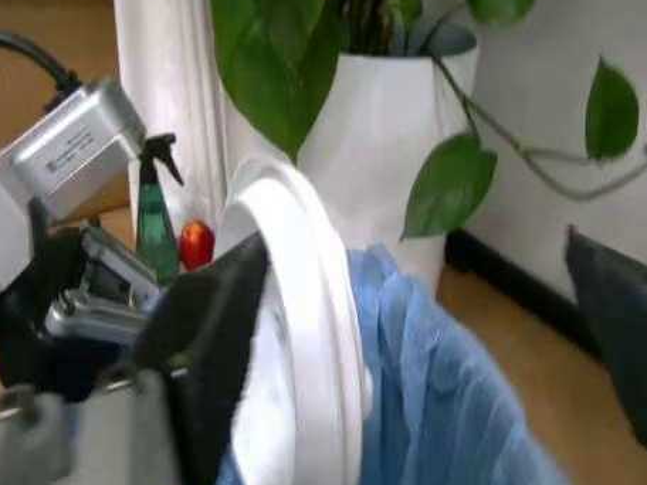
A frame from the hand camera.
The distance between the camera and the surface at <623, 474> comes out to 64.1 cm.
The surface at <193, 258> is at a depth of 91.7 cm.
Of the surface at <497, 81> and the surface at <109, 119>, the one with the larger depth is the surface at <497, 81>.
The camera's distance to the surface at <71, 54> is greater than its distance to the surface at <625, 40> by 26.9 cm.
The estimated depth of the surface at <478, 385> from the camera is 16.9 cm.
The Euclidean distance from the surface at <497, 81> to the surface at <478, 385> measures 83.4 cm.
